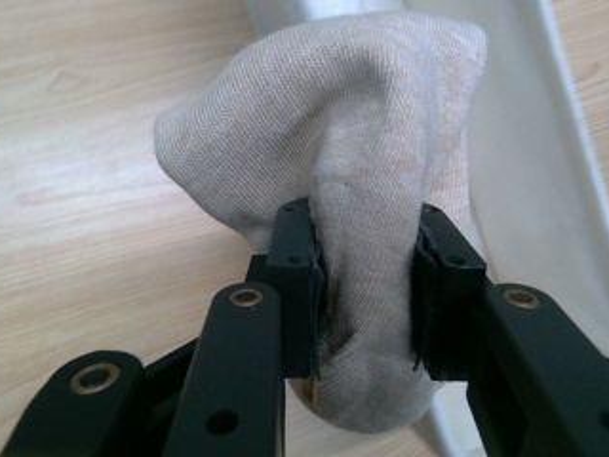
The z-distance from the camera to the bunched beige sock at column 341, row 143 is 88mm.
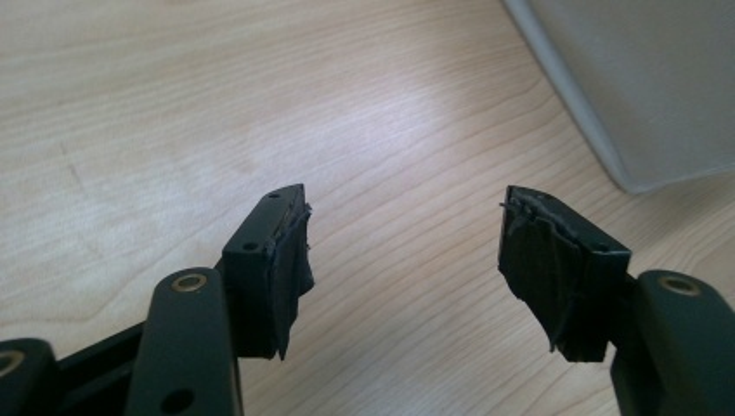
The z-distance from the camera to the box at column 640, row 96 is 159mm.
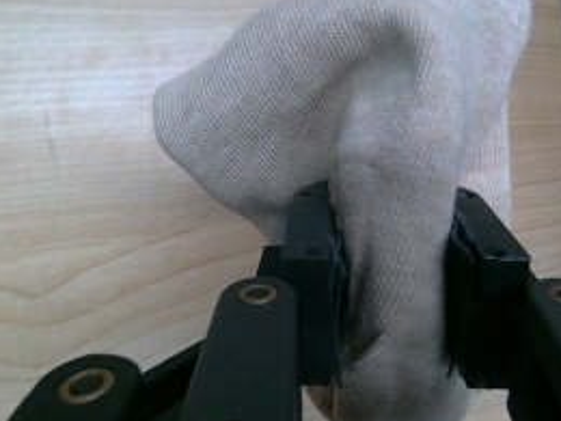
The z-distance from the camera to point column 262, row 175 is 105mm.
